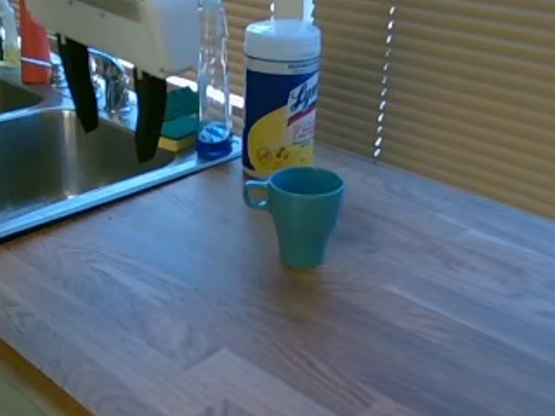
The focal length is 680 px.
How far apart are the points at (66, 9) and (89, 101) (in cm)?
9.2
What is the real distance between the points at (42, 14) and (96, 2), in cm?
9.3
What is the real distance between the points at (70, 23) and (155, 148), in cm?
13.0
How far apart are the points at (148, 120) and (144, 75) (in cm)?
4.4
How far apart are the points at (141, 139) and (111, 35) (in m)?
0.093
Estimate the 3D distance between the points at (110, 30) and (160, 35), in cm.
7.0
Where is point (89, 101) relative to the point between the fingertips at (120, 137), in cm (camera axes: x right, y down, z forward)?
-3.1, -3.6, 0.4
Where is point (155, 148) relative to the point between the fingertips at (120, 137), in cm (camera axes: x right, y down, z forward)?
3.6, 1.6, -2.9
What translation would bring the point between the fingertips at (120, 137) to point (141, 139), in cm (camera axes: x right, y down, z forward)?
2.6, 1.1, -4.4
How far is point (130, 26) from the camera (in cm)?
54.0
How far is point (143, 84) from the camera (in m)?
0.574
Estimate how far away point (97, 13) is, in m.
0.564
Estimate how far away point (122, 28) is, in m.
0.549
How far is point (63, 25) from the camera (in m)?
0.609
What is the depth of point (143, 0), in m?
0.514
